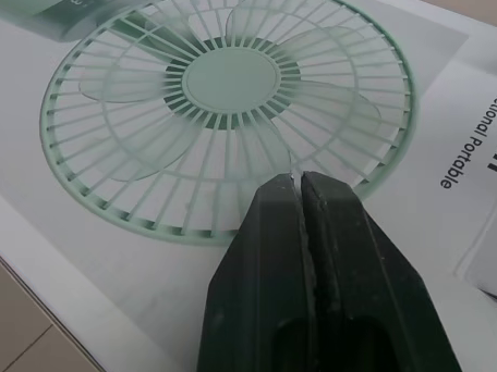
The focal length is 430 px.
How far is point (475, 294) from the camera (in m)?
0.090
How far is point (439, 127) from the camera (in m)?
0.118
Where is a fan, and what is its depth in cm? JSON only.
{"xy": [209, 90], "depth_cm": 12.8}
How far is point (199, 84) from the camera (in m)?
0.130
